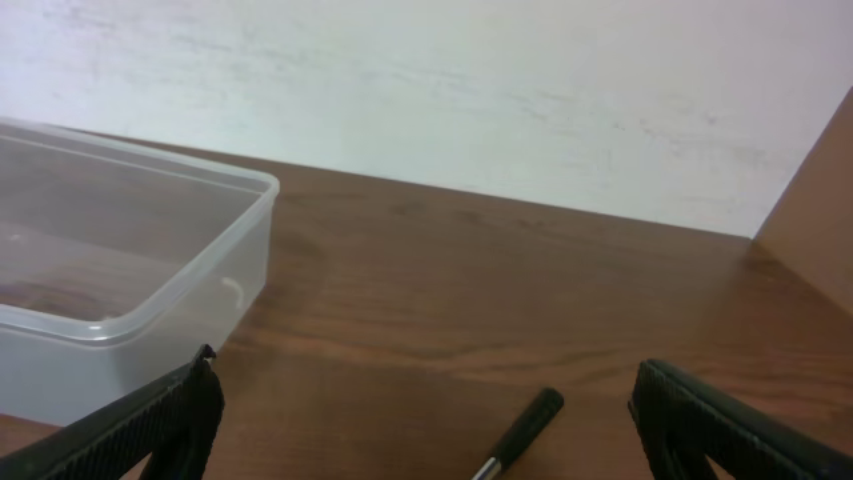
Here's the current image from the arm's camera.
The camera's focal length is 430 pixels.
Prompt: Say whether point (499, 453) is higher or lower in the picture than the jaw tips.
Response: Lower

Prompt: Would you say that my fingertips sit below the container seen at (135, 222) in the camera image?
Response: Yep

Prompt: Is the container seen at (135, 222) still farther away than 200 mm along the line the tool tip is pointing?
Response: Yep

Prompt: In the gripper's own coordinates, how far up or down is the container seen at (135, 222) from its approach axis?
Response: Down 72 mm

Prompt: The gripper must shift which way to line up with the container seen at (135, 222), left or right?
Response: Left

